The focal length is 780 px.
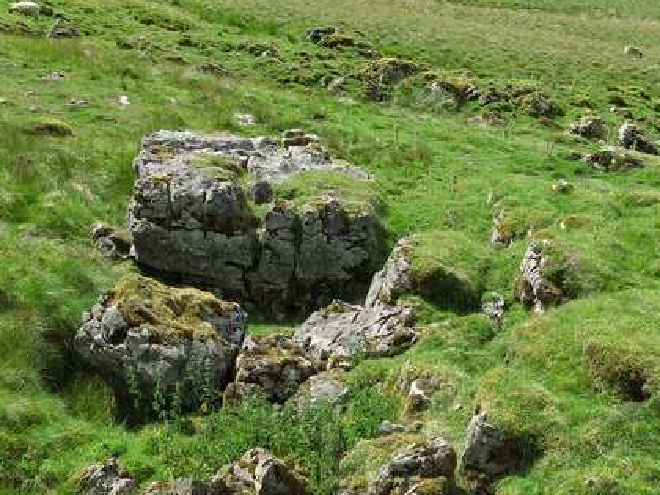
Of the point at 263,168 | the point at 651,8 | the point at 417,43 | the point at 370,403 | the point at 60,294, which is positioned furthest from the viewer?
the point at 651,8

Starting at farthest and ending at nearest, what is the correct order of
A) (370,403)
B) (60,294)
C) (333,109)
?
(333,109) > (60,294) > (370,403)

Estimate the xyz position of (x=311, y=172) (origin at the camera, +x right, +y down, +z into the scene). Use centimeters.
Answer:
(-34, -160, 1602)

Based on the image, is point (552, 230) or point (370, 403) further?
point (552, 230)

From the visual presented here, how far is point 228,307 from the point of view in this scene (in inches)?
504

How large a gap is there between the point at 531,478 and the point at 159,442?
4651 mm

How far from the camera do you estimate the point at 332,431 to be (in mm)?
9838

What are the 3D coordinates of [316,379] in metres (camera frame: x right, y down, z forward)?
(-0.16, 1.82, 11.54)

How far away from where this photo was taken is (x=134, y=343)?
1143 centimetres

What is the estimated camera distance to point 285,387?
1153 cm

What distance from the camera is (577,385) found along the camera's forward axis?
982cm

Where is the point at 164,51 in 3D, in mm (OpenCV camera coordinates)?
(-6394, -7709, 30085)

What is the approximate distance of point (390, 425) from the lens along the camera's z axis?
10.1 meters

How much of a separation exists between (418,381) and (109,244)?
6994 mm

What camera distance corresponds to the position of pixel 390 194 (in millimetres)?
17318

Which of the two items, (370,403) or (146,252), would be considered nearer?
(370,403)

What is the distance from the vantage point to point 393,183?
710 inches

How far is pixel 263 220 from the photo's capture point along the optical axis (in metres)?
14.5

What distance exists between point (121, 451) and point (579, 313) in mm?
6372

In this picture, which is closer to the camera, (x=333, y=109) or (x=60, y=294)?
(x=60, y=294)

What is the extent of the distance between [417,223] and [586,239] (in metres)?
3.72

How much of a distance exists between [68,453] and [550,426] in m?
5.95

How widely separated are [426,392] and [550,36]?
4032 cm
